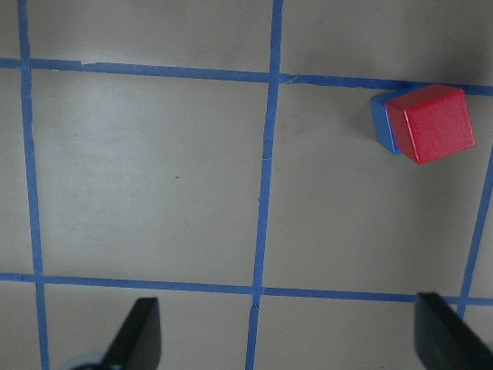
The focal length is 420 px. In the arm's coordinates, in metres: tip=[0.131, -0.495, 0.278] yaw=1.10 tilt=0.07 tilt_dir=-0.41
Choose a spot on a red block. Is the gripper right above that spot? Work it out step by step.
Red block: pixel (429, 118)
Spot straight below the gripper: (264, 158)
Offset right in the image ≈ 0.130 m
Offset up in the image ≈ 0.048 m
Image right, in the arm's axes = (cos(yaw), sin(yaw)) = (cos(1.10), sin(1.10)) = (0.454, 0.891)
Image up, in the arm's axes = (-sin(yaw), cos(yaw)) = (-0.891, 0.454)
Move = offset right × image right + offset up × image up = 0.130 × (0.454, 0.891) + 0.048 × (-0.891, 0.454) = (0.016, 0.138) m
Goal = tip + move = (0.131, -0.495) + (0.016, 0.138) = (0.147, -0.357) m
Length of the move = √(0.016² + 0.138²) = 0.139 m
Lined up (within 0.02 m)? 0.139 ≥ 0.02, so no
